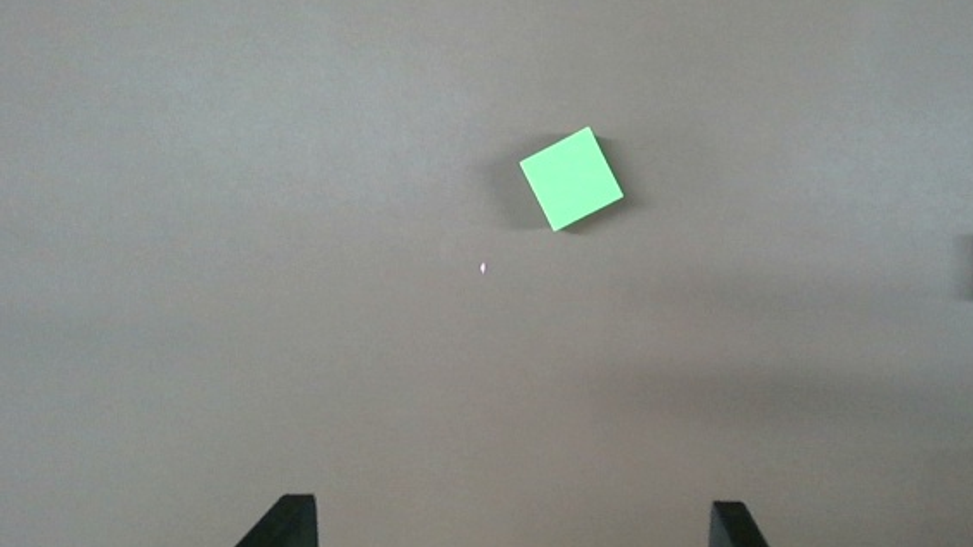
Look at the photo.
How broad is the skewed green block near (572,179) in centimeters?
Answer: 6.4
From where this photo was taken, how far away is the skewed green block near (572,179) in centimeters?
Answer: 51.9
